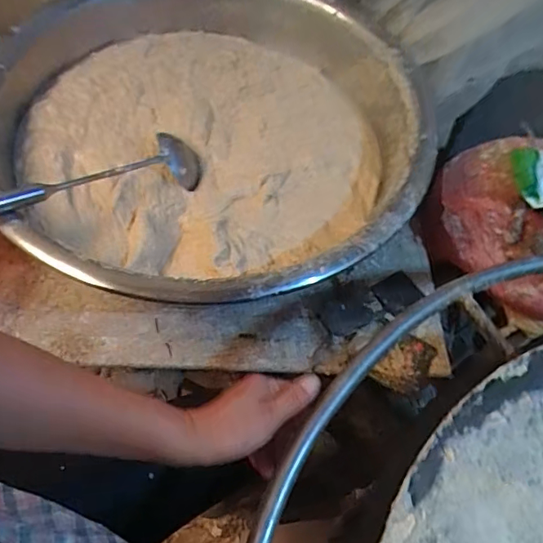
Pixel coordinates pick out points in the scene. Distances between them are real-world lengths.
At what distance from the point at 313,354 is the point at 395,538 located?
1.064 feet

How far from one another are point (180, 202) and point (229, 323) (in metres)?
0.178

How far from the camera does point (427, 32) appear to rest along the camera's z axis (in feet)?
2.579

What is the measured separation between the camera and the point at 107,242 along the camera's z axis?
0.632 meters

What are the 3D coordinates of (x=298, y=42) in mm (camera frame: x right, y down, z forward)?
(42, -378, 863)

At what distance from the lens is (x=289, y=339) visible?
69.6 centimetres

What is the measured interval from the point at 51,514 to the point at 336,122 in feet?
2.146

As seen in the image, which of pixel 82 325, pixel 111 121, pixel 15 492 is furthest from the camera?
pixel 111 121

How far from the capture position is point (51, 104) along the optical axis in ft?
2.477

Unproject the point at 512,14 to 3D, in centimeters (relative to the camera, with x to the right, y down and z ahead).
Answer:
(34.6, -37.0, 78.2)

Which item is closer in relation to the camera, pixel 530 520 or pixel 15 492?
pixel 530 520

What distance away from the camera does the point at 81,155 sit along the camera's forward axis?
718 mm

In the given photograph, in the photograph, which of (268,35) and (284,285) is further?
(268,35)

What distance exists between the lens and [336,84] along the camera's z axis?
0.845m

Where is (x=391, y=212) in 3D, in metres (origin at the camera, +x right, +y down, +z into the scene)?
(0.137, -0.067, 0.600)

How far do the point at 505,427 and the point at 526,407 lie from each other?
0.095ft

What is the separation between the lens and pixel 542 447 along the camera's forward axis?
1.403ft

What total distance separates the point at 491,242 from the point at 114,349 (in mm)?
541

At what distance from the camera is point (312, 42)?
87.6 cm

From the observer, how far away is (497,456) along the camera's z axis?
418 millimetres

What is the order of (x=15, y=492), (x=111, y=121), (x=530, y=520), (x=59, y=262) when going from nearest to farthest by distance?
(x=530, y=520), (x=15, y=492), (x=59, y=262), (x=111, y=121)

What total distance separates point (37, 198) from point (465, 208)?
588mm

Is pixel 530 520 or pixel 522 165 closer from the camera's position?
pixel 530 520
